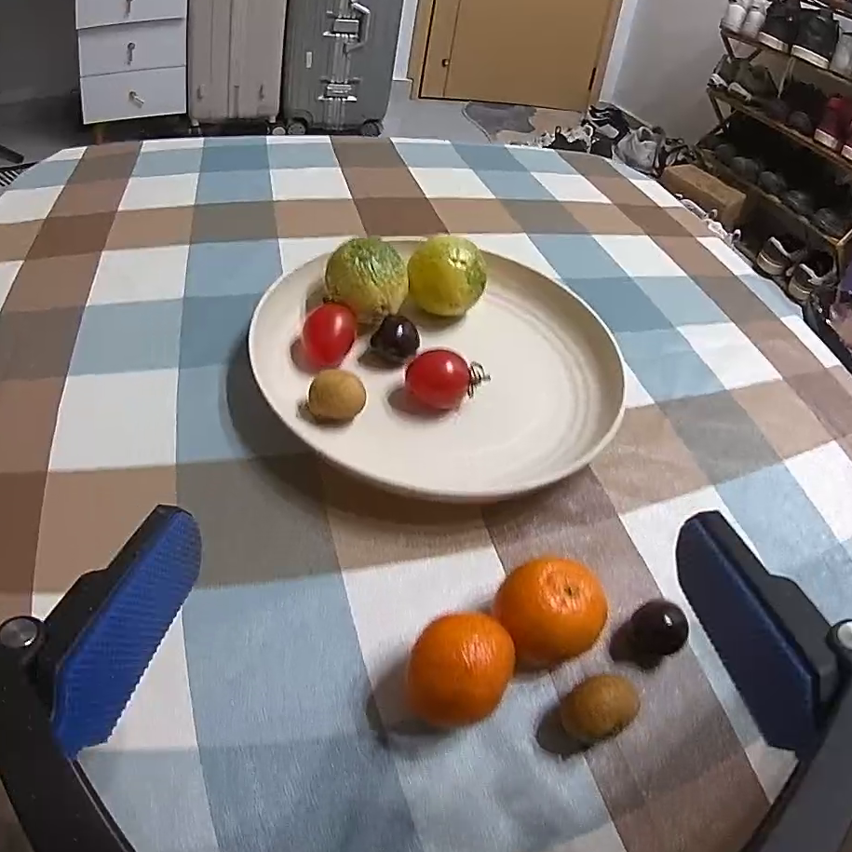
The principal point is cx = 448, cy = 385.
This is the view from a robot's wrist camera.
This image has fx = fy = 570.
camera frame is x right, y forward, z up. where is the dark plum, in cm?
(-2.5, 33.2, 0.4)
